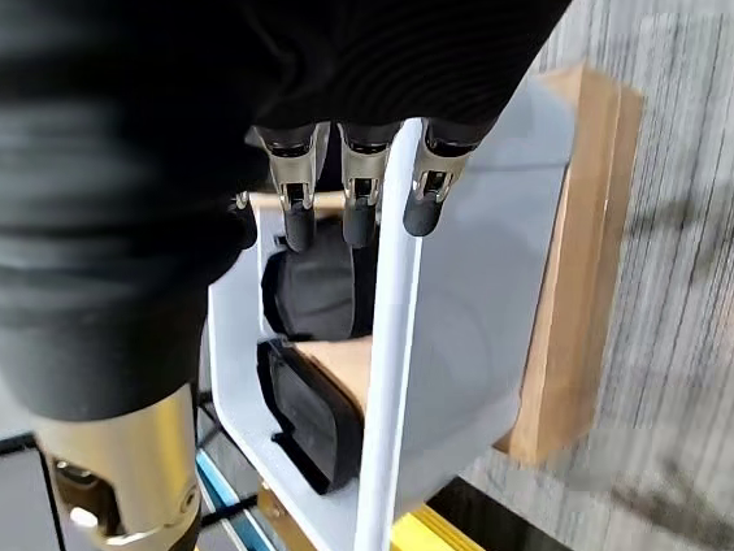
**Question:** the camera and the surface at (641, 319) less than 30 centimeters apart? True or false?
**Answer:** false

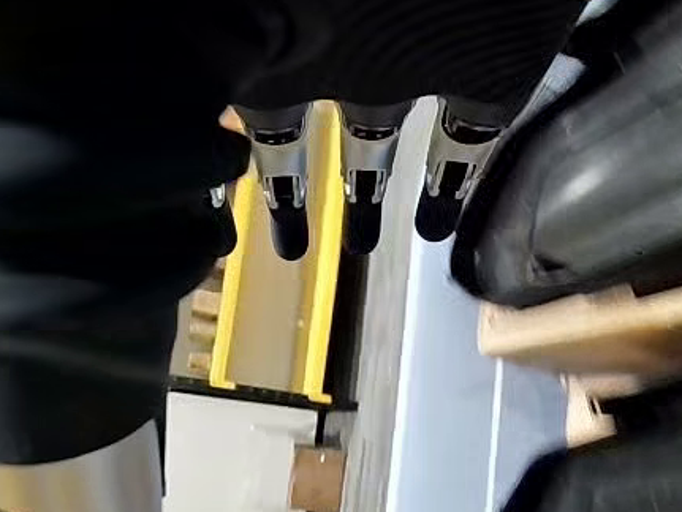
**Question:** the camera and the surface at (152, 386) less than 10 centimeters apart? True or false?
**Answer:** true

